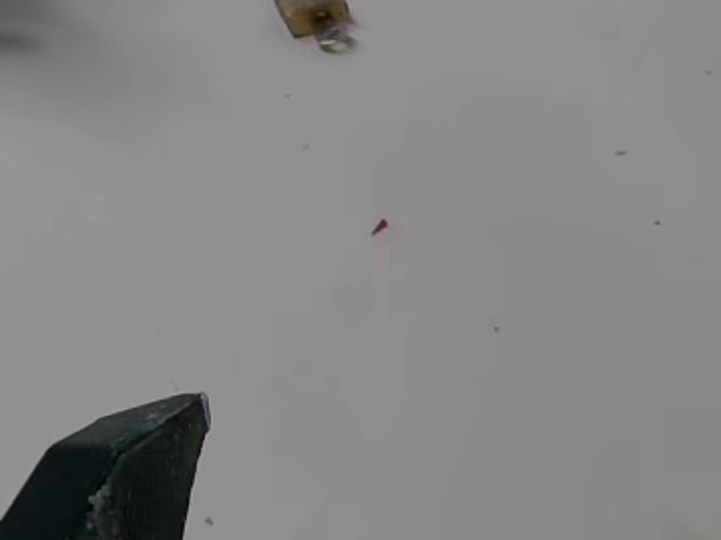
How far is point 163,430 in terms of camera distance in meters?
0.086

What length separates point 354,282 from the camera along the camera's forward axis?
21.0 cm

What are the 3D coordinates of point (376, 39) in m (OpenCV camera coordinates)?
(0.006, -0.081, 0.288)

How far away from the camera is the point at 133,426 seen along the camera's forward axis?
8.4 centimetres

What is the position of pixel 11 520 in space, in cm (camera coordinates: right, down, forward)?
(-3.0, 2.1, 6.7)

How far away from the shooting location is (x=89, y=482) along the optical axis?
2.76 inches

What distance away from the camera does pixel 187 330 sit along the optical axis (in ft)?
0.671

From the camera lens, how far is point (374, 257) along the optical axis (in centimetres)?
21.5

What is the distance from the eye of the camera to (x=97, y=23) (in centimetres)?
31.8

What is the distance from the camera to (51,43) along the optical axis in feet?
1.022

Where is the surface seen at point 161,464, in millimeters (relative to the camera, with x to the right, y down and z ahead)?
(-21, 21, 85)

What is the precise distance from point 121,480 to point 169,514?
0.050 ft

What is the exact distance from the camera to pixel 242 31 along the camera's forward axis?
302mm
